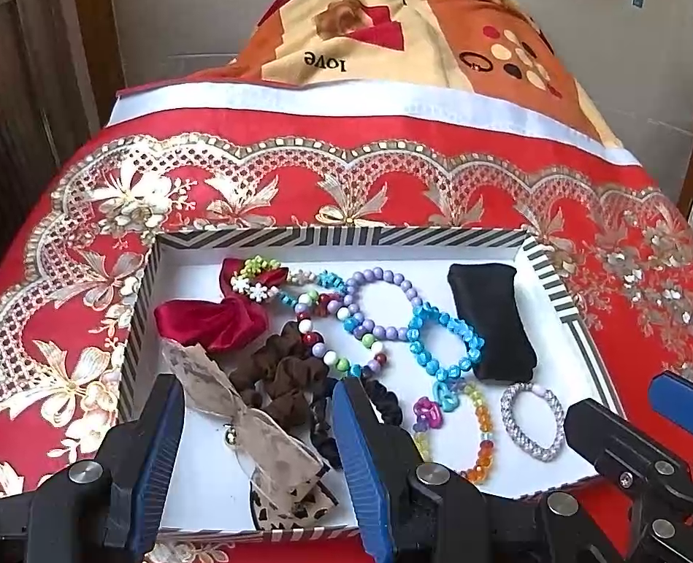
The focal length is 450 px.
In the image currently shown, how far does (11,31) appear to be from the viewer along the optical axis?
1.349 ft

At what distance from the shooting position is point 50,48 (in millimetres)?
517

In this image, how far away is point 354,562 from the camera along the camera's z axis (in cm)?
22.0

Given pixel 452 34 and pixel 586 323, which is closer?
pixel 586 323

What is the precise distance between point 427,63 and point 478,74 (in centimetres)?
8.2

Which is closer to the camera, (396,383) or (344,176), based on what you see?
(396,383)

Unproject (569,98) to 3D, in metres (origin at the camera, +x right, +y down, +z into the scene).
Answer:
(0.352, -0.270, 0.589)

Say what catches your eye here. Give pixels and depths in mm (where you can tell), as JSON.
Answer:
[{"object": "brown scrunchie", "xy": [279, 379], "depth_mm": 275}, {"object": "black pouch", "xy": [492, 319], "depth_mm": 321}, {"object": "purple bead bracelet", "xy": [377, 309]}, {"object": "red bow", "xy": [215, 319], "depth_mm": 296}]

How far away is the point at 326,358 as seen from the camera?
29.0 cm

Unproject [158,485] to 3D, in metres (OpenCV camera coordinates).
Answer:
(-0.036, 0.041, 0.077)

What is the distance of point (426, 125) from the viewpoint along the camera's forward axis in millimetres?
477

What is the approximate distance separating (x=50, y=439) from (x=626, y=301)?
0.520 m

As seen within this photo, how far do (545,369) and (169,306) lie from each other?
0.290 meters

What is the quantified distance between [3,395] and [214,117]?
0.349 m

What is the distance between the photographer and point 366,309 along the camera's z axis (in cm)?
34.9

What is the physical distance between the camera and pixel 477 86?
1.688 feet

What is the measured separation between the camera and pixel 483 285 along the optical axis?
1.119 feet

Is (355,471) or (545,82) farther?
(545,82)
